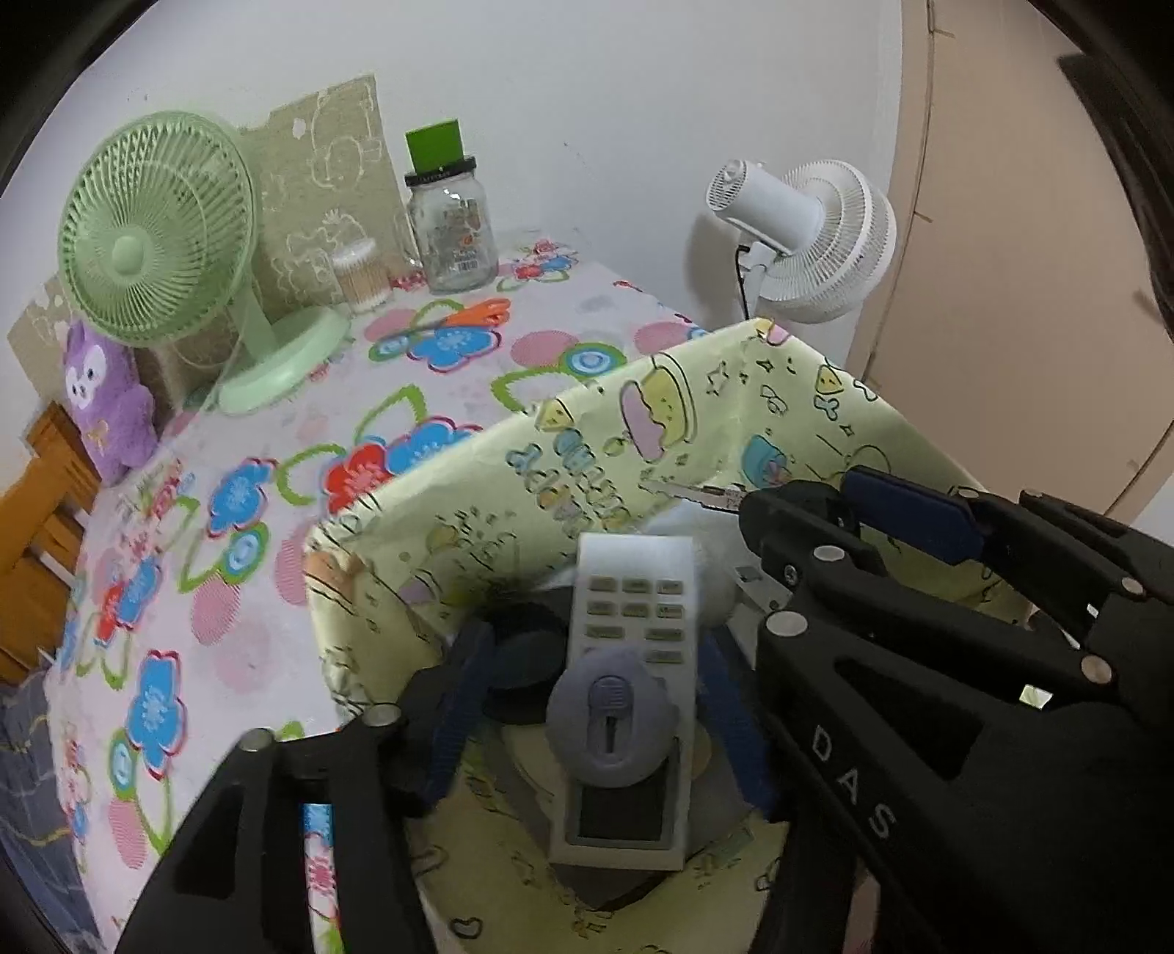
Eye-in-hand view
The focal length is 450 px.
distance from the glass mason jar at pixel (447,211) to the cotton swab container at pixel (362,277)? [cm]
12.6
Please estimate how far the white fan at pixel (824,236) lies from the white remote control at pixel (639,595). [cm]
62.2
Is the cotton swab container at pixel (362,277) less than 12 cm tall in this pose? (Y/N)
Y
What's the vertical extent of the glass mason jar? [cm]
12.5
